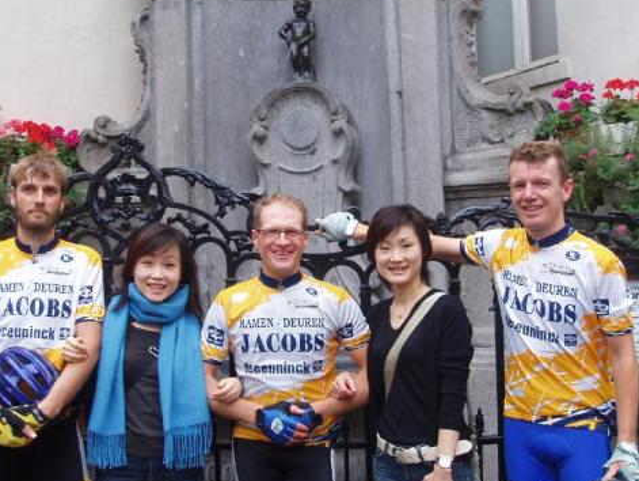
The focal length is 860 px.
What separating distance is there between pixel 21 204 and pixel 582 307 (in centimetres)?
195

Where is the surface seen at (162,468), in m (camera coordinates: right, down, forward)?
(-0.52, 0.75, 2.83)

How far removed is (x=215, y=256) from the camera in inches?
272

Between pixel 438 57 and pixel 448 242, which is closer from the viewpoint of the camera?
pixel 448 242

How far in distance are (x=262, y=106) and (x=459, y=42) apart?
5.33 feet

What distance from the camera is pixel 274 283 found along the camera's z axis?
9.73 ft

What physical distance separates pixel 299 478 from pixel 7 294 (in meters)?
1.18

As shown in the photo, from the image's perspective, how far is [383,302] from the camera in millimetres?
2986

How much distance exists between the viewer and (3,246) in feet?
10.0

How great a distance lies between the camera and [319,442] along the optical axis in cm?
285

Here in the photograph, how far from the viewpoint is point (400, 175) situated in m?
6.58

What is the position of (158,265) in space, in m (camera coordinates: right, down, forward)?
(-0.55, 0.09, 2.92)

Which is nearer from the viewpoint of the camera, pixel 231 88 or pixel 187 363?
pixel 187 363

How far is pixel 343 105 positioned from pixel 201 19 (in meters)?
1.41

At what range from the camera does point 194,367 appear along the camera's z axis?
9.52 ft

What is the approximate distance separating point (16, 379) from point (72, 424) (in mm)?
251

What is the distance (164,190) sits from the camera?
3.81 m

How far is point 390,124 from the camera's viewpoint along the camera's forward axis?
6.74 meters

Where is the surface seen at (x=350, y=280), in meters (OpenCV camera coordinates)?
(0.23, 0.30, 6.36)

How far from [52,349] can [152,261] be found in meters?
0.45

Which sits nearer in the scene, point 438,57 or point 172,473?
point 172,473
